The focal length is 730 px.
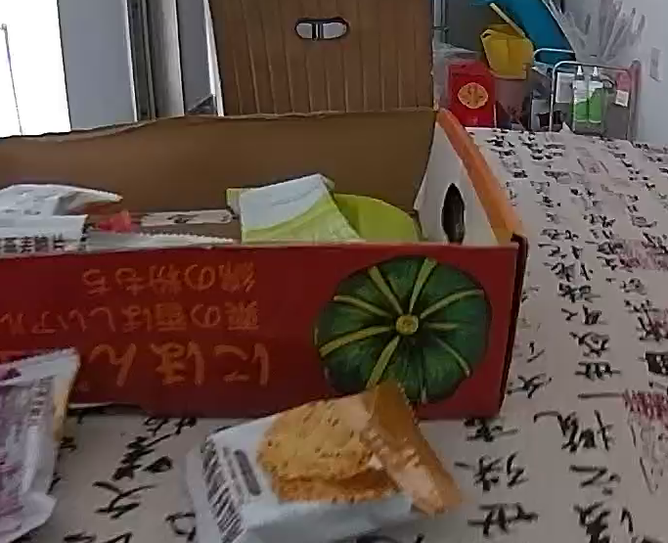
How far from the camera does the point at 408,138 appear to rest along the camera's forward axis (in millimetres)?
443

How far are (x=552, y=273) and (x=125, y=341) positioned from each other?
24.0 cm

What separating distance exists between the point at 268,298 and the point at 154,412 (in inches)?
2.60

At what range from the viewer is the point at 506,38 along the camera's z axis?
261.4cm

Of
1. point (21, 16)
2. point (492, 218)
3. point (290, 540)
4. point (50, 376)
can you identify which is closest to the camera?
point (290, 540)

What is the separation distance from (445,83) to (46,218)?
1847mm

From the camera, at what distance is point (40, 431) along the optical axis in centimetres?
22.3

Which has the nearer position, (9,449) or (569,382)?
(9,449)

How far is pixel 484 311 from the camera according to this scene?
240mm

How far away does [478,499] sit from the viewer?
22.1 centimetres

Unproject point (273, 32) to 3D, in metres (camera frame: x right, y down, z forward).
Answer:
(-0.102, -0.418, 1.215)

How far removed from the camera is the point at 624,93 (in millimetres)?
1972

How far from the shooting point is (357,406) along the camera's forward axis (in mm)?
234

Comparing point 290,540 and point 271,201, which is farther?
point 271,201

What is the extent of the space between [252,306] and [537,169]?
410 millimetres

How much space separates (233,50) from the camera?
120.1 cm

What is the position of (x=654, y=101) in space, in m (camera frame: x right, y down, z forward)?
(0.869, -0.499, 1.835)

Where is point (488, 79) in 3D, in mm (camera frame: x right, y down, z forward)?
(434, -557, 2001)

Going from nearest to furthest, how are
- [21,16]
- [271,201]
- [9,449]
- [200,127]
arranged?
1. [9,449]
2. [271,201]
3. [200,127]
4. [21,16]

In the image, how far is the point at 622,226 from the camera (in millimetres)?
464

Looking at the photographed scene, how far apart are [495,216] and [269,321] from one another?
9.2 cm

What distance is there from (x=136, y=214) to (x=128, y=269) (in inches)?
9.61

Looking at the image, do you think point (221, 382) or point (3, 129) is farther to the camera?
point (3, 129)
